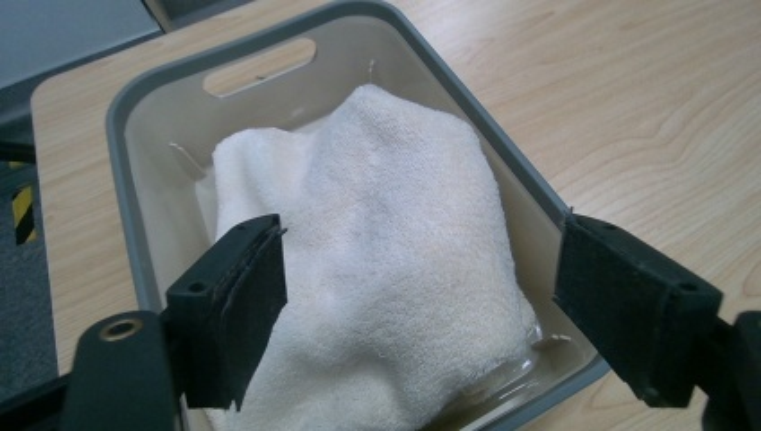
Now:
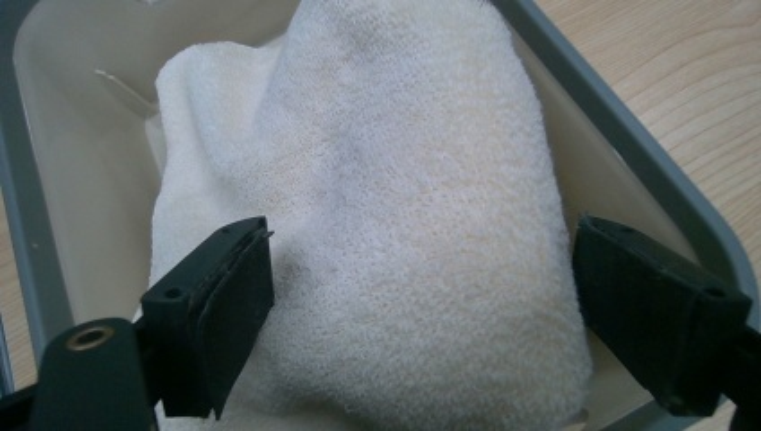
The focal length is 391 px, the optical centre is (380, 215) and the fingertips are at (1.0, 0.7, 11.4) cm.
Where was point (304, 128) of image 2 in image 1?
[344, 192]
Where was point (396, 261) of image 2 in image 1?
[413, 266]
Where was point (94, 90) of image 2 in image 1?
[166, 157]
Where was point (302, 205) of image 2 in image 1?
[342, 242]
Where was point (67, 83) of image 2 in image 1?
[152, 151]
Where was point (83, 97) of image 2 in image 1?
[160, 162]
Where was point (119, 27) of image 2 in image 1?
[194, 113]
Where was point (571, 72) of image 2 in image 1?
[518, 165]
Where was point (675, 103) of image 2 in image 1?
[603, 188]
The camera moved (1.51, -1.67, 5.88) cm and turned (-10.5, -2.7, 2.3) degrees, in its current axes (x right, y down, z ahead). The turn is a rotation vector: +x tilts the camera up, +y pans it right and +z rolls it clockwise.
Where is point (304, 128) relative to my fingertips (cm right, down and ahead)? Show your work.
Match in image 1: (344, 192)
Lens distortion: small
Without the rotation = (344, 192) rotated by (10.5, 2.7, -2.3) degrees = (359, 120)
Shift in x = 359 - 304 = 55 px
Pixels from centre = 359 - 380 = -21 px
Depth = (focal length * move right - pixels from centre * move ahead) / shift = (391 * 1.51 - (-21) * 5.88) / 55 = (590.41 - (-123.48)) / 55 = 713.89 / 55 = 13.0 cm
Right of the camera = (x - centre x) * depth / focal length = (304 - 380) * 13.0 / 391 = -2.5 cm
Down from the camera = (y - centre y) * depth / focal length = (128 - 215) * 13.0 / 391 = -2.9 cm
Offset = (right, down, depth) - fingertips = (-2.5, -2.9, 13.0) - (1.0, 0.7, 11.4) = (-3.5, -3.6, 1.6) cm
Would closing now pinch that exact spot? no
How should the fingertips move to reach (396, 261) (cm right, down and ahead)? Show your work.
Match in image 1: (413, 266)
Lens distortion: small
Without the rotation = (413, 266) rotated by (10.5, 2.7, -2.3) degrees = (432, 192)
Shift in y = 192 - 261 = -69 px
Pixels from centre = 192 - 215 = -23 px
Depth = (focal length * move down - pixels from centre * move ahead) / shift = (391 * (-1.67) - (-23) * 5.88) / (-69) = (-652.97 - (-135.24)) / (-69) = -517.73 / (-69) = 7.5 cm
Right of the camera = (x - centre x) * depth / focal length = (396 - 380) * 7.5 / 391 = 0.3 cm
Down from the camera = (y - centre y) * depth / focal length = (261 - 215) * 7.5 / 391 = 0.9 cm
Offset = (right, down, depth) - fingertips = (0.3, 0.9, 7.5) - (1.0, 0.7, 11.4) = (-0.7, 0.2, -3.9) cm
Would closing now pinch that exact spot? maybe
